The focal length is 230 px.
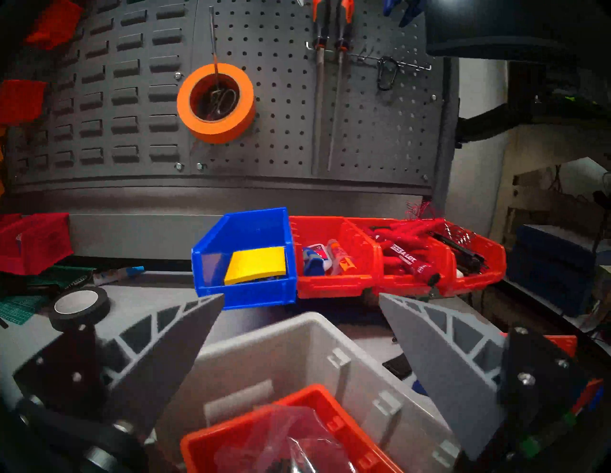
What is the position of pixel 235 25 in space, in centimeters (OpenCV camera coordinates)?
(-10.9, -34.8, 33.0)

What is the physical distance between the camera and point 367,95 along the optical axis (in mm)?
384

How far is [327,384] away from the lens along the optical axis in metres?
0.170

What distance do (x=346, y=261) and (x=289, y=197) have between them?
266mm

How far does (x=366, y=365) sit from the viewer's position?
0.143m

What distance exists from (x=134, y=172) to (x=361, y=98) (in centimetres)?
42.1

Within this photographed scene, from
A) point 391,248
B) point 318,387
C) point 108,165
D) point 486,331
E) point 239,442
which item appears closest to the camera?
point 486,331

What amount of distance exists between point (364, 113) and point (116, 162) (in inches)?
17.73

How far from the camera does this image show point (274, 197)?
0.522 m

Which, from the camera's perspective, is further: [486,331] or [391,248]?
[391,248]

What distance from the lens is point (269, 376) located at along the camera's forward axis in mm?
175

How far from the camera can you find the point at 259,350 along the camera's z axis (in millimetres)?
165

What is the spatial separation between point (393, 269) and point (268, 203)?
1.055 ft

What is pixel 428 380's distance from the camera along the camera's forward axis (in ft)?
0.238

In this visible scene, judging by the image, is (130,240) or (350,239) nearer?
(350,239)

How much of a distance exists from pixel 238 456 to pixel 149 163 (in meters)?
0.434

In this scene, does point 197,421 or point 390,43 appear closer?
point 197,421

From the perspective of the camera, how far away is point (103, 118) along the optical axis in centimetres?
34.6

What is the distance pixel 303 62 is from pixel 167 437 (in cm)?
49.7

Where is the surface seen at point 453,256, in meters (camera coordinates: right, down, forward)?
(0.196, 0.029, 0.284)

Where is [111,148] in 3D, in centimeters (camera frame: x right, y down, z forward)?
(-33.7, -15.3, 36.2)

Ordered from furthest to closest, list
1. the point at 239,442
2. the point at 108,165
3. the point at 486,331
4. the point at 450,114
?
the point at 450,114 → the point at 108,165 → the point at 239,442 → the point at 486,331

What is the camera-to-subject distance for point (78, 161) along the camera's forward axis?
359mm
